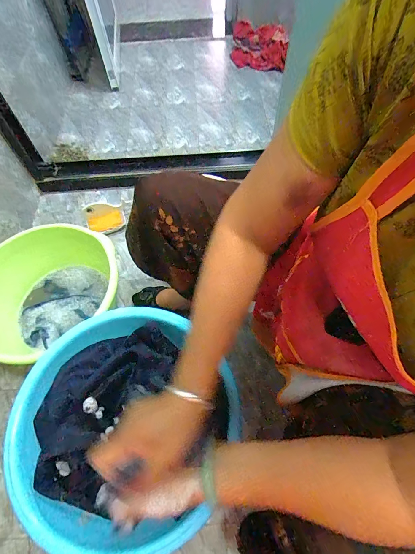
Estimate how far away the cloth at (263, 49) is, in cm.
153.2
